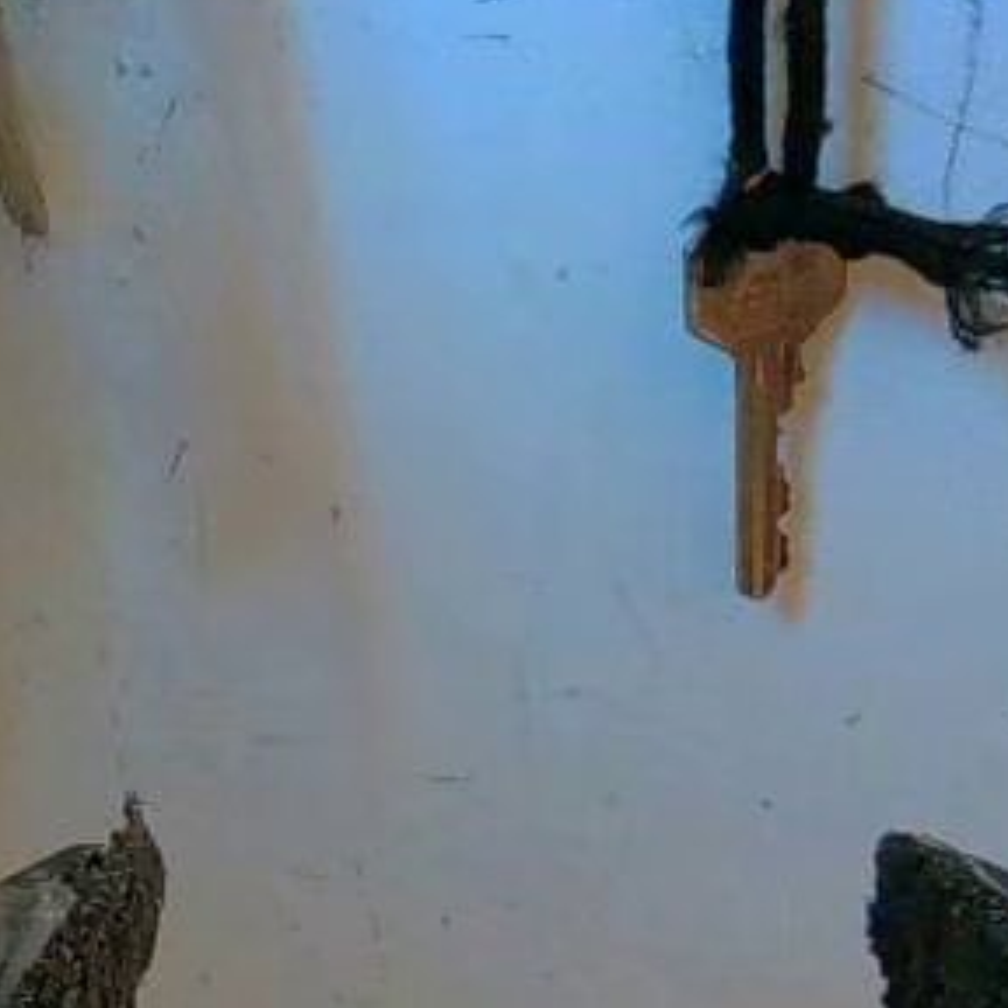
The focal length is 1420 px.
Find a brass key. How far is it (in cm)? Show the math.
Pixel: (778, 295)
Endpoints: (766, 253), (766, 596)
Apparent size = 596 - 253 = 343 px
Actual size ~ 4.3 cm
Distance from the camera = focal length * actual size / apparent size = 1420 * 4.3 / 343 = 17.8 cm
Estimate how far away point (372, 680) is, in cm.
22.2
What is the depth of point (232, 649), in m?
0.232
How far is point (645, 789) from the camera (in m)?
0.206
